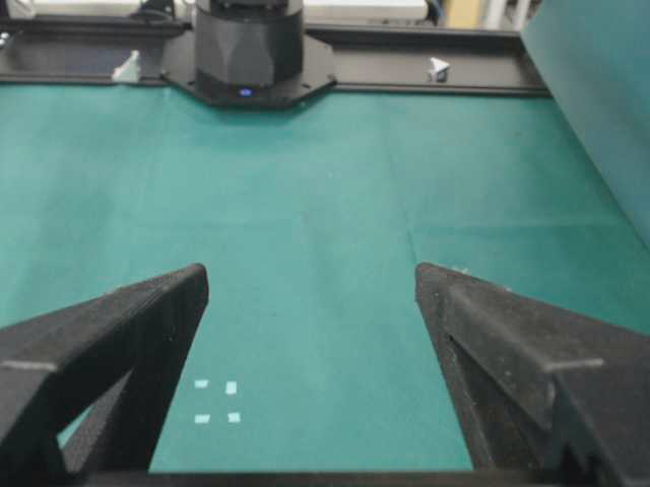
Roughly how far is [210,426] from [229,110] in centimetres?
37.3

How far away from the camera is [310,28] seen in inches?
30.87

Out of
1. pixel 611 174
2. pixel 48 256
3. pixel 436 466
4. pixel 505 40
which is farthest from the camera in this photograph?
pixel 505 40

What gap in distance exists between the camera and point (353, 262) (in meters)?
0.508

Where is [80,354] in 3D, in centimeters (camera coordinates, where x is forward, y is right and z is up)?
(9.4, -3.4, -1.4)

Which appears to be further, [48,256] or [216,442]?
[48,256]

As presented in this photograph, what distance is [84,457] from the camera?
116mm

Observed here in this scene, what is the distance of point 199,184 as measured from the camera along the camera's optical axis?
1.882 ft

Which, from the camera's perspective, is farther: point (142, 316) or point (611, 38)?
point (611, 38)

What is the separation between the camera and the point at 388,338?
0.451 metres

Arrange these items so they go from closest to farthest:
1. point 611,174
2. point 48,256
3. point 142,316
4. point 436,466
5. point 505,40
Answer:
point 142,316 → point 436,466 → point 48,256 → point 611,174 → point 505,40

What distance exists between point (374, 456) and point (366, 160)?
0.309 m

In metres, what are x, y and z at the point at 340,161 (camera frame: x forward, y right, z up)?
(0.611, 0.020, 0.085)

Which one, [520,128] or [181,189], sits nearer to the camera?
[181,189]

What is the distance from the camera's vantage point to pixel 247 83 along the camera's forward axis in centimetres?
65.6

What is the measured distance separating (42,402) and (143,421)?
0.043 m

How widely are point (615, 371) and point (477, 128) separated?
0.616m

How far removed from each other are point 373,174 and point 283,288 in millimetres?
169

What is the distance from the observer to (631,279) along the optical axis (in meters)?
0.508

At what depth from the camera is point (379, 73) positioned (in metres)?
0.741

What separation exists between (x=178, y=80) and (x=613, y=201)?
430 mm

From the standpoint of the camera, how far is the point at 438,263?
512 mm

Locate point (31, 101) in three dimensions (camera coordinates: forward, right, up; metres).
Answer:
(0.667, -0.290, 0.153)
